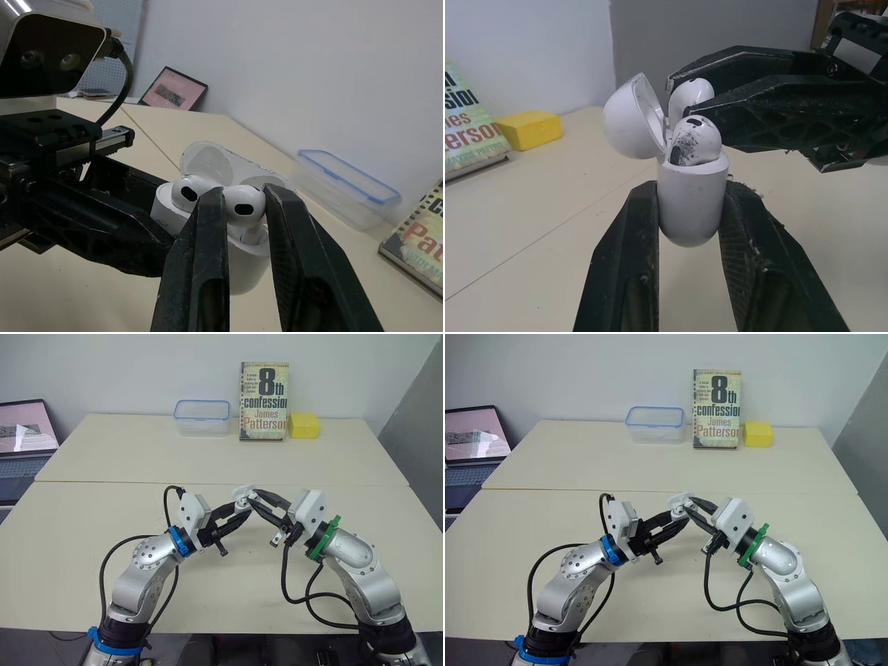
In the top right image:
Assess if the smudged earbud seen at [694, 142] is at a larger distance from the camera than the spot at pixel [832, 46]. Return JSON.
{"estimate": false}

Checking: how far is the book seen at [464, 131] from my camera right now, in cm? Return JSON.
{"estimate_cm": 45.1}

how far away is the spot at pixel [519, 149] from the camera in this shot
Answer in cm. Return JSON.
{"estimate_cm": 52.8}

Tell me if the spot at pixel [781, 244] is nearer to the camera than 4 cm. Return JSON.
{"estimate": false}

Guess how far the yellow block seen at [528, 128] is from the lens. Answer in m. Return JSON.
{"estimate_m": 0.528}

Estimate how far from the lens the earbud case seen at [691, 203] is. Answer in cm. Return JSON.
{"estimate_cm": 7.5}

